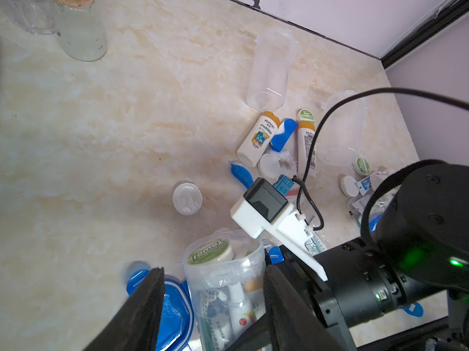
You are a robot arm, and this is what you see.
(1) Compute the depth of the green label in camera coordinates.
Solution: Around 17.9 centimetres.
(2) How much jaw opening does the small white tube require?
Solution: Around 1.9 centimetres.
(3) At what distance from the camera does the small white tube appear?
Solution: Around 15.8 centimetres.
